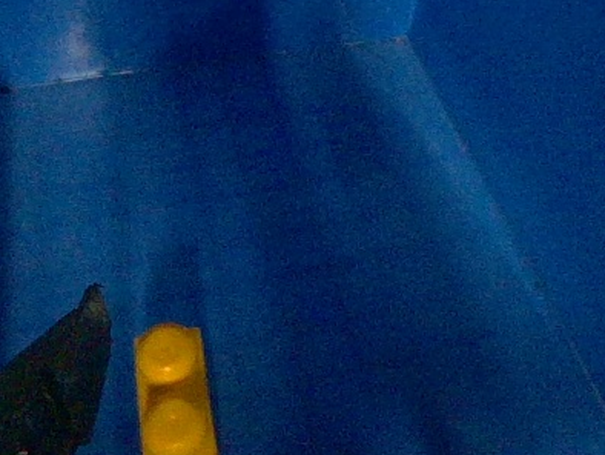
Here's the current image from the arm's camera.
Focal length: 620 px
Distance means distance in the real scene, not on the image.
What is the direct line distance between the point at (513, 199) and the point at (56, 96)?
31.6cm or so.

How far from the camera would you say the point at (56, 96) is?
Close to 43.0cm.

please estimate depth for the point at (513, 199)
I'd estimate 38.2cm.

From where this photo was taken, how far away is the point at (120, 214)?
Roughly 38.5cm from the viewpoint.

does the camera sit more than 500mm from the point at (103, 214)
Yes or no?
no

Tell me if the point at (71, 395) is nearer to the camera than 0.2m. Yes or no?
yes

